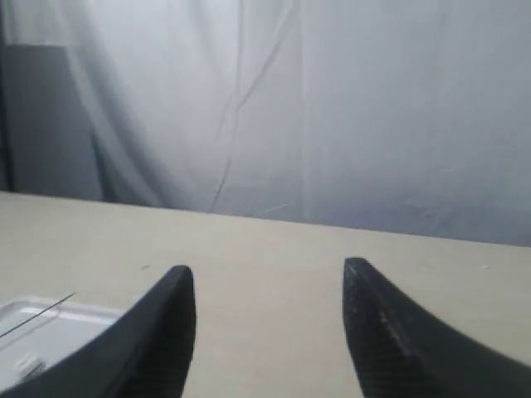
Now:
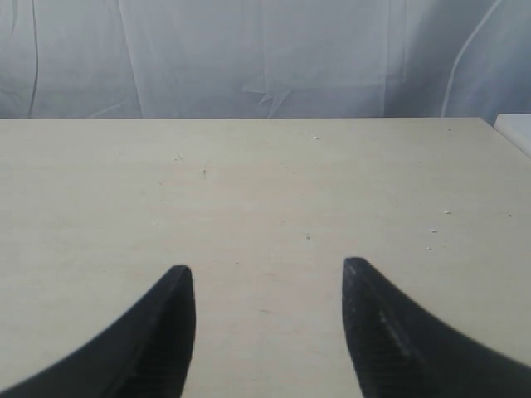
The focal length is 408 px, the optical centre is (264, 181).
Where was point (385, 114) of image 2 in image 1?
out of view
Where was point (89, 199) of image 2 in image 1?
[263, 299]
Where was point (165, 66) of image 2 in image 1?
[331, 176]
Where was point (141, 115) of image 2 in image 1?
[303, 216]
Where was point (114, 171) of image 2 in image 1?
[284, 274]
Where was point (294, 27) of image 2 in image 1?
[464, 150]
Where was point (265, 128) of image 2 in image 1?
[428, 247]
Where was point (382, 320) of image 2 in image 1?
on the gripper
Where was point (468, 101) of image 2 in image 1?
out of view
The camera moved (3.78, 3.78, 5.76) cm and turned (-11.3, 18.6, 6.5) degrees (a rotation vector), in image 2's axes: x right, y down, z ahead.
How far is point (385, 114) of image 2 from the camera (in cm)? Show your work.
In image 1: out of view, so can't triangulate
Depth ≈ 79.5 cm
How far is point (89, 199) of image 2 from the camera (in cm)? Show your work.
In image 1: (263, 299)
Lens distortion: small
With the camera's turn undone = (263, 299) rotated by (11.3, -18.6, -6.5) degrees = (137, 226)
Shift in x = 137 - 89 = 48 px
Pixels from centre = 137 - 264 = -127 px
Depth = (focal length · move right - pixels from centre · move ahead) / shift = (408 · 3.78 - (-127) · 5.76) / 48 = (1542.24 - (-731.52)) / 48 = 2273.76 / 48 = 47.4 cm
